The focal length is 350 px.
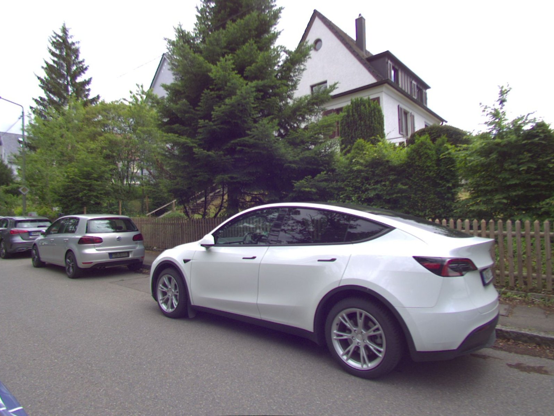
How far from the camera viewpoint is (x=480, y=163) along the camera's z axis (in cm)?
681

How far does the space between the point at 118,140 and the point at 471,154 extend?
16.5 m

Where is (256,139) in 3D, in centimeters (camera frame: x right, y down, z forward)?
(-51, -161, 834)

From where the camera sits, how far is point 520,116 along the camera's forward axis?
7.31 metres

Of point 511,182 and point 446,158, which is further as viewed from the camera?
point 446,158

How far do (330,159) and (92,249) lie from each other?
20.5ft

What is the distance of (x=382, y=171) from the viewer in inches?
329

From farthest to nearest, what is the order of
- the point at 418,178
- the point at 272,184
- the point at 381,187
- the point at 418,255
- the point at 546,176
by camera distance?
the point at 272,184, the point at 381,187, the point at 418,178, the point at 546,176, the point at 418,255

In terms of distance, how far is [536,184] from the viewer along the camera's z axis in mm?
7021

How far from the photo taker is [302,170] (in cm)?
922

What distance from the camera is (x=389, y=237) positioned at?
3.27m

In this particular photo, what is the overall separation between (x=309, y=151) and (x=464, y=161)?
3.69 metres

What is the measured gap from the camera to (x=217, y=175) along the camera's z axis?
9.03 m

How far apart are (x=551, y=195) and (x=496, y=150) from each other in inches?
47.9

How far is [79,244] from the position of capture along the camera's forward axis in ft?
25.2

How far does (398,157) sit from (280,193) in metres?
3.20

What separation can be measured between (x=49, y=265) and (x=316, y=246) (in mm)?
8803

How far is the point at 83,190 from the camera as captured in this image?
53.0 ft

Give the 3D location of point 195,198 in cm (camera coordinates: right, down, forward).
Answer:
(-261, -29, 1099)

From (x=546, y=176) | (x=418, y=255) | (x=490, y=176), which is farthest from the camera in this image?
(x=490, y=176)

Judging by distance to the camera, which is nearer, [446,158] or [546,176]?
[546,176]

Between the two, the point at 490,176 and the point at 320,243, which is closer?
the point at 320,243

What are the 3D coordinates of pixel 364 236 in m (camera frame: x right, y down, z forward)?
(0.85, 0.27, 3.41)
